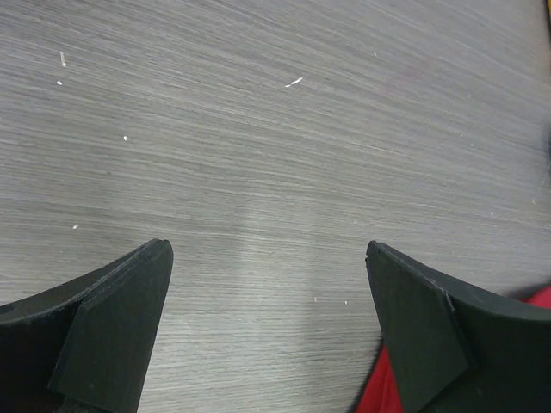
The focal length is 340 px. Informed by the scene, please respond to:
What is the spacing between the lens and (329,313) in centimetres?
31.3

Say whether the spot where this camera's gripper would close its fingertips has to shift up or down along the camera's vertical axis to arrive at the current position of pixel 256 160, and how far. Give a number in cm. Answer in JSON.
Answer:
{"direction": "up", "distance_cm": 6.0}

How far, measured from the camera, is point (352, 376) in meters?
0.32

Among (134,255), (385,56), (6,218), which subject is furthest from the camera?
(385,56)

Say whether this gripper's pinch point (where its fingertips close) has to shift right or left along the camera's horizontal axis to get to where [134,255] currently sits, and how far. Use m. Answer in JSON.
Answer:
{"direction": "left", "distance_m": 0.047}

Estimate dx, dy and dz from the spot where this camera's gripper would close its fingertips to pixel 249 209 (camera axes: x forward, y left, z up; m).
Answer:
(0.138, 0.020, 0.017)

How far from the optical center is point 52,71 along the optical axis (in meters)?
0.23

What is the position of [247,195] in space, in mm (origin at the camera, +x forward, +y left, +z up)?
(288, 25, 11)

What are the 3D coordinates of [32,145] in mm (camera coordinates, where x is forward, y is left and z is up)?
(224, 164, 42)

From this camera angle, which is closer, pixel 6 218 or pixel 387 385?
pixel 6 218

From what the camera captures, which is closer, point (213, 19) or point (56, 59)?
point (56, 59)

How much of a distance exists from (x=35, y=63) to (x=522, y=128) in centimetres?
56.7

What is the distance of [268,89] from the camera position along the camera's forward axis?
30.4cm

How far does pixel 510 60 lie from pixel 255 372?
0.53 metres

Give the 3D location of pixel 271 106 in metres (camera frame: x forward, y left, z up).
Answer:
(0.304, 0.004, 0.092)

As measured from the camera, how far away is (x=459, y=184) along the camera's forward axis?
0.41 meters

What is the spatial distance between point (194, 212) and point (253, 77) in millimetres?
131

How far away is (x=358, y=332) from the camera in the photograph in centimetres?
32.5

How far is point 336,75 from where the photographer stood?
1.111 ft

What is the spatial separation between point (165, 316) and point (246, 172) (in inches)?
5.15

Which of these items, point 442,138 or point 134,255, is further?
point 442,138

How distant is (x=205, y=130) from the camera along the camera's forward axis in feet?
0.91

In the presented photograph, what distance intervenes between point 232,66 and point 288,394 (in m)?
0.29

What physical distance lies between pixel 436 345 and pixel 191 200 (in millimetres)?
214

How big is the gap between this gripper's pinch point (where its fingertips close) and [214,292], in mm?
138

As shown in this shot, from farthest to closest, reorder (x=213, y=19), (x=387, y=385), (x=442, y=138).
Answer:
1. (x=442, y=138)
2. (x=387, y=385)
3. (x=213, y=19)

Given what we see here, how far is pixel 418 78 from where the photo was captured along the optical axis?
1.277 feet
